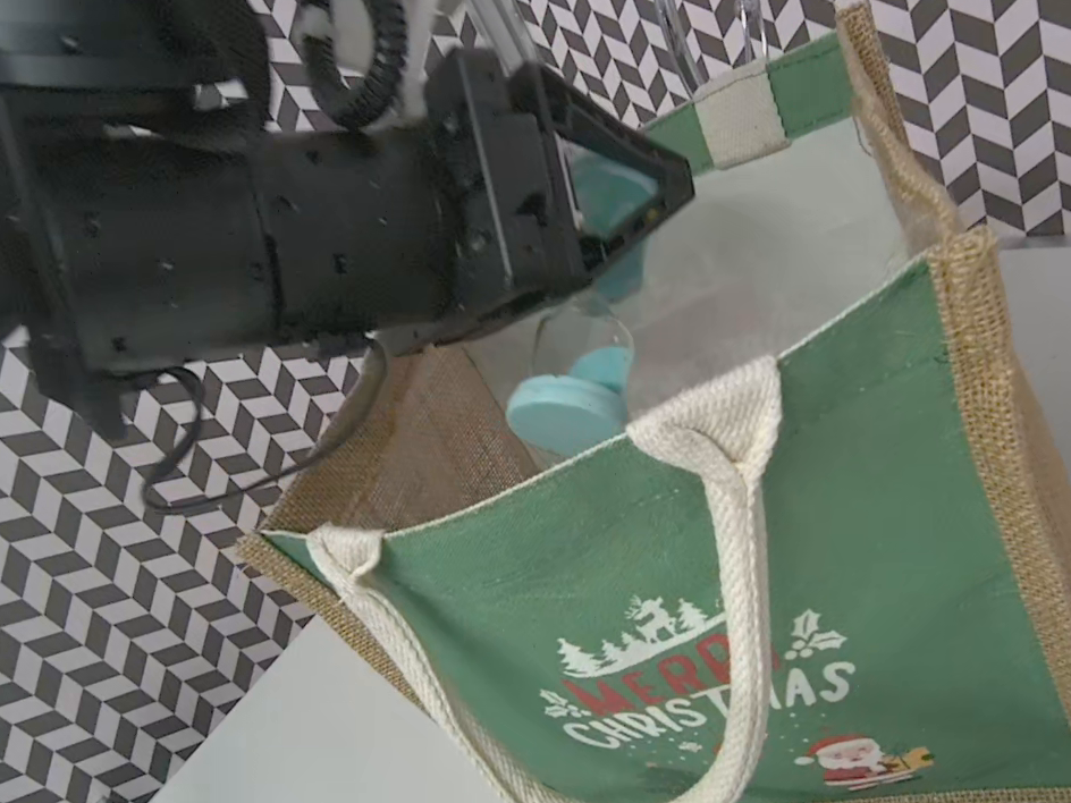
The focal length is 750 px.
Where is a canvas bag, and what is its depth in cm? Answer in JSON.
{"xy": [845, 540], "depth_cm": 21.6}
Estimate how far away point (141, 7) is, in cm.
17.9
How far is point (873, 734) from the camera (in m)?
0.28
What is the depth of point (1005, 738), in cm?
26.7
